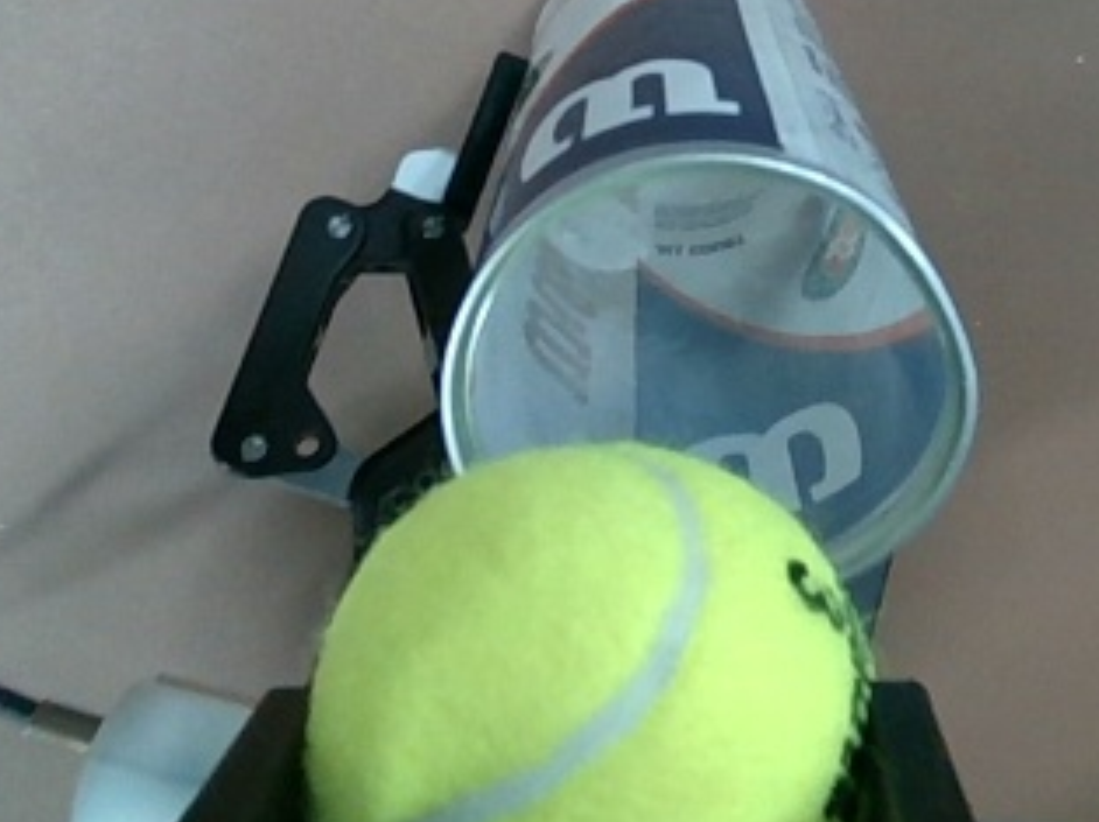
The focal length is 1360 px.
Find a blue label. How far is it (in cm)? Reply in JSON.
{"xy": [663, 75], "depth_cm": 21.1}
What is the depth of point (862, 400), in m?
0.204
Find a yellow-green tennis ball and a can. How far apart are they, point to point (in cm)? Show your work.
Yellow-green tennis ball: at (593, 687), depth ~ 13.1 cm
Can: at (726, 173), depth ~ 18.3 cm
Difference across the image ~ 5.4 cm
Depth difference = 18.3 - 13.1 = 5.2 cm
Straight-line distance = sqrt(difference across the image**2 + depth difference**2) = sqrt(5.4**2 + 5.2**2) = 7.5 cm
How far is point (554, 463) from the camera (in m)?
0.151
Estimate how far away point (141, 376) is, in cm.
41.0
